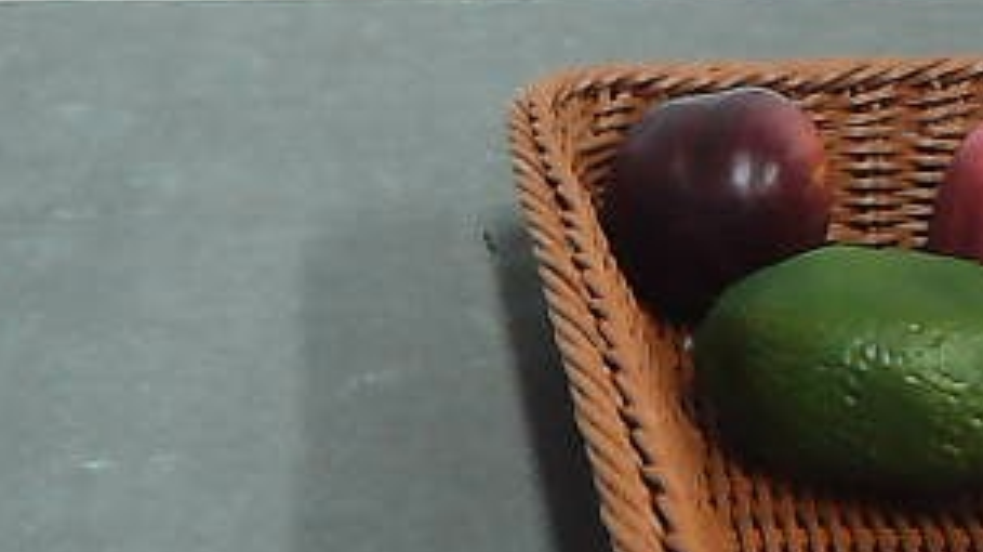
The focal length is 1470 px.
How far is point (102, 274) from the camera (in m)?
0.453
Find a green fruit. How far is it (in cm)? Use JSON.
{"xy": [890, 371], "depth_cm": 30.9}
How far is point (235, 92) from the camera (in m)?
0.589
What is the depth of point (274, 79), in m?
0.605
